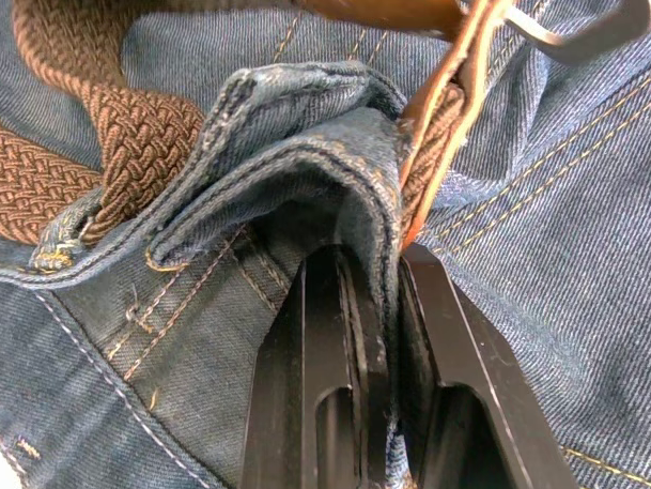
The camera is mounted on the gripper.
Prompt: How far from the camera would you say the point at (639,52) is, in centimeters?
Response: Maybe 10.9 centimeters.

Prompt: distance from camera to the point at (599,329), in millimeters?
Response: 103 millimeters or so.

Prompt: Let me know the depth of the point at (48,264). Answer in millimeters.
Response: I'd estimate 91 millimeters.

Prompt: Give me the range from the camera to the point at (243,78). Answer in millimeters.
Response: The depth is 68 millimeters.

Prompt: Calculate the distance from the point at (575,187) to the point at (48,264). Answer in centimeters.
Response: I'd say 13.2 centimeters.

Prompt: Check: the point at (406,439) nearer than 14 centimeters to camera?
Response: yes

